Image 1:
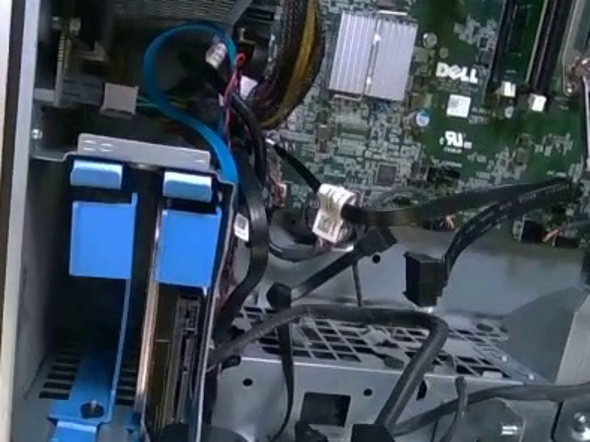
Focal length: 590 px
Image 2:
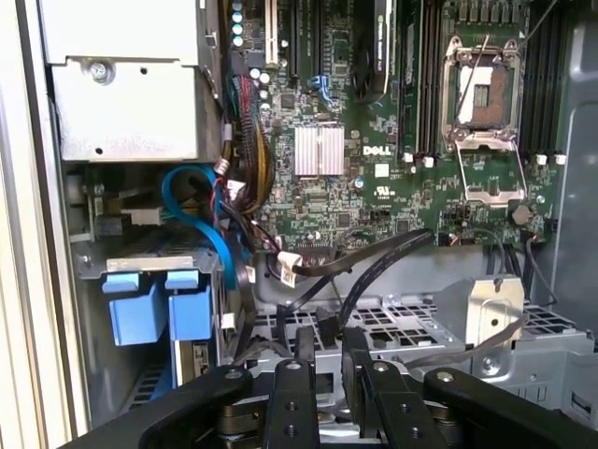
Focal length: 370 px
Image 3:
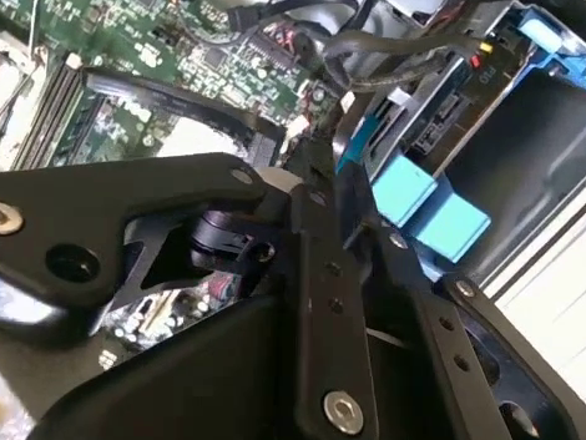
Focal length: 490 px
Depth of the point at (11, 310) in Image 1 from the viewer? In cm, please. Approximately 18.1 cm.
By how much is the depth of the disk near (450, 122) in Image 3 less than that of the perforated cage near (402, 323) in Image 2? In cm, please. 13.3 cm.
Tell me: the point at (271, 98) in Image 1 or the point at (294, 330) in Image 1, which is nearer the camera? The point at (271, 98) in Image 1.
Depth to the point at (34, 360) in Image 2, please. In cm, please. Approximately 34.5 cm.
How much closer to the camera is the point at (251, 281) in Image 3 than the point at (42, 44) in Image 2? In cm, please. 5.0 cm.
